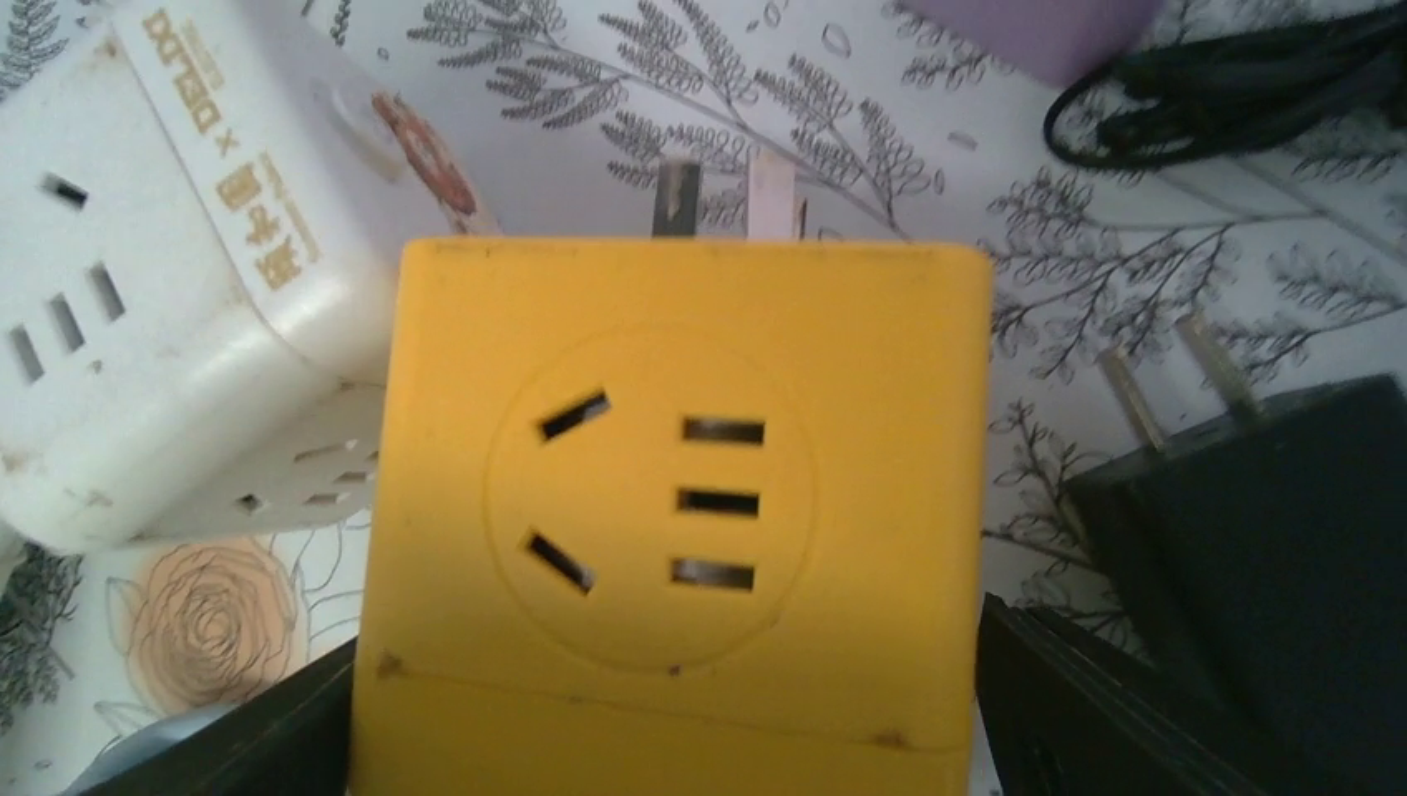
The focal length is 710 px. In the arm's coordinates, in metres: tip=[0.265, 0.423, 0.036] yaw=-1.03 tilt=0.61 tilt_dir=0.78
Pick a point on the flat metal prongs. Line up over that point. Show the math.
Flat metal prongs: at (770, 199)
Where the gripper would land: (721, 657)
Offset right in the picture ≈ 0.007 m
Offset up in the picture ≈ 0.069 m
Picture right, in the arm's axes = (cos(yaw), sin(yaw)) = (cos(-1.03), sin(-1.03)) = (0.515, -0.857)
Picture up, in the arm's axes = (-sin(yaw), cos(yaw)) = (0.857, 0.515)
Move = offset right * picture right + offset up * picture up = 0.007 * (0.515, -0.857) + 0.069 * (0.857, 0.515) = (0.063, 0.030) m
New position = tip + move = (0.265, 0.423) + (0.063, 0.030) = (0.328, 0.453) m
Distance to move = sqrt(0.063^2 + 0.030^2) = 0.070 m
Lined up before the move (within 0.02 m)? 0.070 >= 0.02, so no
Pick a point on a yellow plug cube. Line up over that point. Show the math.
Yellow plug cube: at (672, 514)
Where the gripper would land: (721, 657)
Offset right in the picture ≈ 0.002 m
Offset up in the picture ≈ 0.019 m
Picture right, in the arm's axes = (cos(yaw), sin(yaw)) = (cos(-1.03), sin(-1.03)) = (0.515, -0.857)
Picture up, in the arm's axes = (-sin(yaw), cos(yaw)) = (0.857, 0.515)
Move = offset right * picture right + offset up * picture up = 0.002 * (0.515, -0.857) + 0.019 * (0.857, 0.515) = (0.017, 0.008) m
New position = tip + move = (0.265, 0.423) + (0.017, 0.008) = (0.282, 0.431) m
Distance to move = sqrt(0.017^2 + 0.008^2) = 0.019 m
Lined up before the move (within 0.02 m)? 0.019 < 0.02, so yes
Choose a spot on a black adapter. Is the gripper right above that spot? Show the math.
Black adapter: at (1261, 548)
Where the gripper would land: (721, 657)
Offset right in the picture ≈ 0.066 m
Offset up in the picture ≈ 0.014 m
Picture right, in the arm's axes = (cos(yaw), sin(yaw)) = (cos(-1.03), sin(-1.03)) = (0.515, -0.857)
Picture up, in the arm's axes = (-sin(yaw), cos(yaw)) = (0.857, 0.515)
Move = offset right * picture right + offset up * picture up = 0.066 * (0.515, -0.857) + 0.014 * (0.857, 0.515) = (0.046, -0.049) m
New position = tip + move = (0.265, 0.423) + (0.046, -0.049) = (0.311, 0.374) m
Distance to move = sqrt(0.046^2 + (-0.049)^2) = 0.067 m
Lined up (within 0.02 m)? 0.067 >= 0.02, so no
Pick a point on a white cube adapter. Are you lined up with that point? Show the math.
White cube adapter: at (150, 332)
Where the gripper would land: (721, 657)
Offset right in the picture ≈ -0.058 m
Offset up in the picture ≈ 0.039 m
Picture right, in the arm's axes = (cos(yaw), sin(yaw)) = (cos(-1.03), sin(-1.03)) = (0.515, -0.857)
Picture up, in the arm's axes = (-sin(yaw), cos(yaw)) = (0.857, 0.515)
Move = offset right * picture right + offset up * picture up = -0.058 * (0.515, -0.857) + 0.039 * (0.857, 0.515) = (0.004, 0.070) m
New position = tip + move = (0.265, 0.423) + (0.004, 0.070) = (0.269, 0.493) m
Distance to move = sqrt(0.004^2 + 0.070^2) = 0.070 m
Lined up (within 0.02 m)? 0.070 >= 0.02, so no
